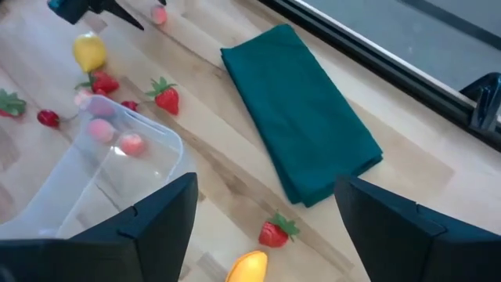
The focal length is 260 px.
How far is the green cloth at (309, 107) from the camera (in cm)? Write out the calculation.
Actual span ≈ 11.8 cm
Opposite edges: (259, 131), (339, 93)
Span in the image = √((339 − 259)² + (131 − 93)²) = 89 px
Distance from the camera = focal length × actual span ÷ span in the image = 260 × 11.8 ÷ 89 = 34.5 cm
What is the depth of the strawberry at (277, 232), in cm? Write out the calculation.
Actual span ≈ 3.4 cm
Opposite edges: (271, 246), (285, 219)
Span in the image = √((285 − 271)² + (246 − 219)²) = 30 px
Distance from the camera = focal length × actual span ÷ span in the image = 260 × 3.4 ÷ 30 = 29.5 cm
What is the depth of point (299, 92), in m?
0.343
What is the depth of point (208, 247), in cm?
30.0
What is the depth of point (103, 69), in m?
0.392
